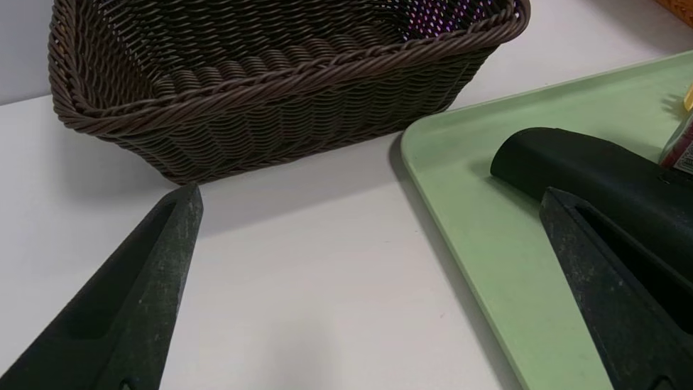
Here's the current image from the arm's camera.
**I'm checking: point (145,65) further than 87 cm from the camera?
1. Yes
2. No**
2. No

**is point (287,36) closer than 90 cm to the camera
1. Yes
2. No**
1. Yes

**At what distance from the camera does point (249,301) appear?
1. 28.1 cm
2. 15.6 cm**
1. 28.1 cm

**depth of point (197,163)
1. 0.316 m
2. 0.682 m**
1. 0.316 m

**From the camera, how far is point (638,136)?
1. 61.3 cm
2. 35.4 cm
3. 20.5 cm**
2. 35.4 cm

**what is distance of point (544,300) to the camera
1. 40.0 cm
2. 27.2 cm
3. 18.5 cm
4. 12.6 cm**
2. 27.2 cm

